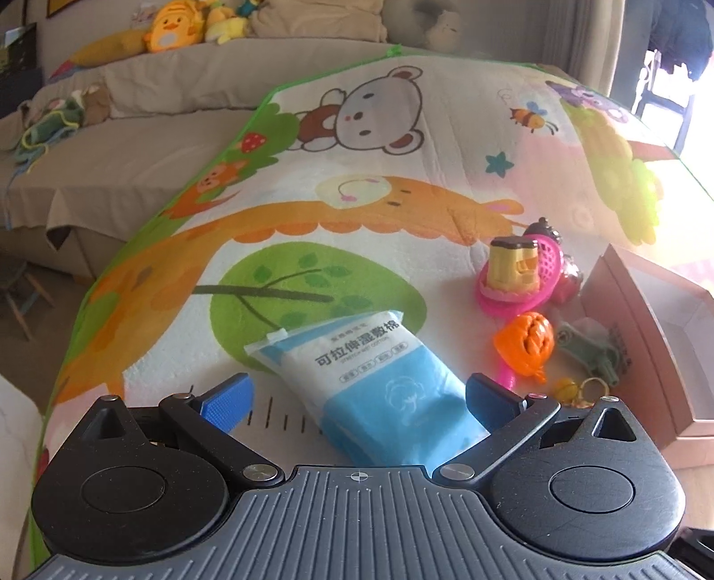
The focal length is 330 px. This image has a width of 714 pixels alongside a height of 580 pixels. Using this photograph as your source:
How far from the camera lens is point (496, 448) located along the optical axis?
6.8cm

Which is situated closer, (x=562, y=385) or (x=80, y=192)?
(x=562, y=385)

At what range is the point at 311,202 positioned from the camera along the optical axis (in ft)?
1.17

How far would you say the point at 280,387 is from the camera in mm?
188

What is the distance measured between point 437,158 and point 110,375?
51.3 cm

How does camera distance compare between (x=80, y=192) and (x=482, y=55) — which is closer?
(x=80, y=192)

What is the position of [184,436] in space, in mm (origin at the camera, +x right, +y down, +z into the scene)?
(-46, 38, 74)

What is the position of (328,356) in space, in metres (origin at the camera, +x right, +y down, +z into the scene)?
(-0.014, 0.030, 0.158)

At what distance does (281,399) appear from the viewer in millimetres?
182

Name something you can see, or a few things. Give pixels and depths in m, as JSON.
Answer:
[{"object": "cartoon play mat", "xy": [357, 200], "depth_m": 0.374}]

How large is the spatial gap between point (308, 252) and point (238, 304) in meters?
0.08

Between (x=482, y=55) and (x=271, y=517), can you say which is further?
(x=482, y=55)

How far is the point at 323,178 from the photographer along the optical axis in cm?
43.3

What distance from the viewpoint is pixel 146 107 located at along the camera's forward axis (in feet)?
3.23

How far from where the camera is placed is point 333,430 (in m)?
0.15

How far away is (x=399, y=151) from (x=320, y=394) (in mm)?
475

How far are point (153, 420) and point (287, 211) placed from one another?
28.4 cm

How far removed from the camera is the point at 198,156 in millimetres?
625
